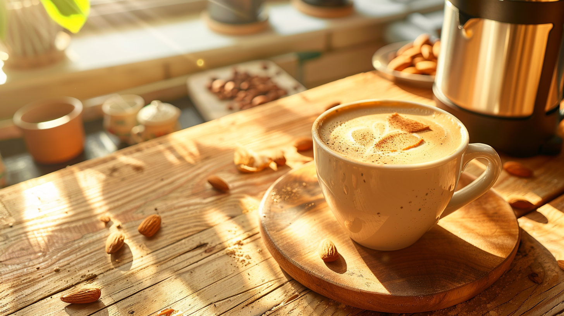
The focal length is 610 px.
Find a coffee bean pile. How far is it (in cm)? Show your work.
Pixel: (246, 90)
Edges: (207, 88), (287, 92)
Span in pixels = √((287 − 207)² + (92 − 88)²) = 80 px
Actual span ≈ 10.3 cm
Depth = focal length × actual span / span in pixels = 610 × 10.3 / 80 = 78.5 cm
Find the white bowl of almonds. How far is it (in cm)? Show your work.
Pixel: (409, 61)
Edges: (373, 65), (436, 58)
Span in pixels = √((436 − 373)² + (65 − 58)²) = 63 px
Actual span ≈ 6.1 cm
Depth = focal length × actual span / span in pixels = 610 × 6.1 / 63 = 59.1 cm
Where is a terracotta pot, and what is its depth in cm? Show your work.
Pixel: (52, 129)
Edges: (24, 106), (80, 152)
Span in pixels = √((80 − 24)² + (152 − 106)²) = 72 px
Actual span ≈ 8.7 cm
Depth = focal length × actual span / span in pixels = 610 × 8.7 / 72 = 73.7 cm
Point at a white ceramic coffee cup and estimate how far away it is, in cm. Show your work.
Pixel: (398, 188)
Edges: (324, 193), (494, 181)
Span in pixels = √((494 − 324)² + (193 − 181)²) = 170 px
Actual span ≈ 10.2 cm
Depth = focal length × actual span / span in pixels = 610 × 10.2 / 170 = 36.6 cm
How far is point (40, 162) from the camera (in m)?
0.74
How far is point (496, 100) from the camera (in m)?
0.45
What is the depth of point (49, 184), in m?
0.45
